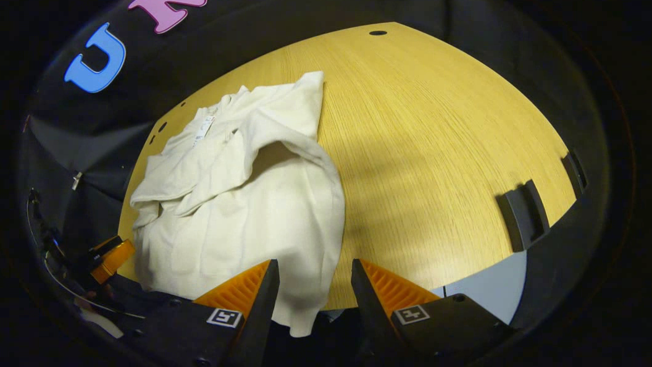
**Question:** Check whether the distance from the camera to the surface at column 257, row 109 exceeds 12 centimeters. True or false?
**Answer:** true

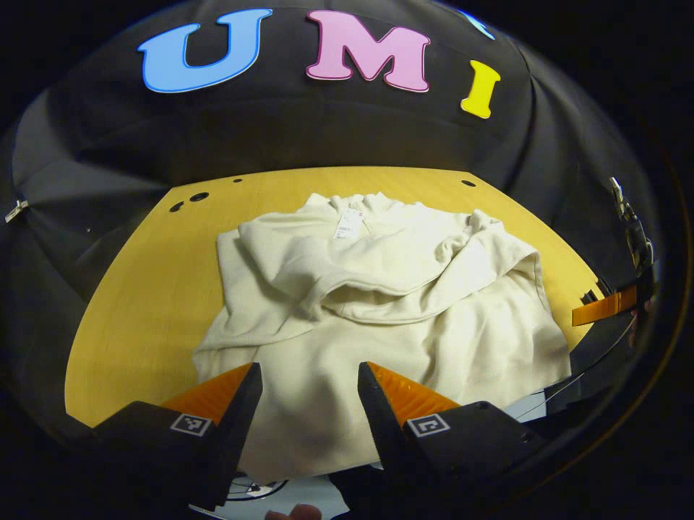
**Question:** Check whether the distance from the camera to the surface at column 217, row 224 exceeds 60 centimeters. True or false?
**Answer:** false

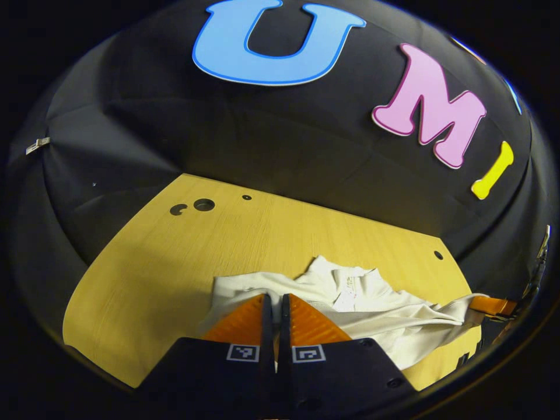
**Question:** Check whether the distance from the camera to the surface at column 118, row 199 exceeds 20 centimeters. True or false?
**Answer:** true

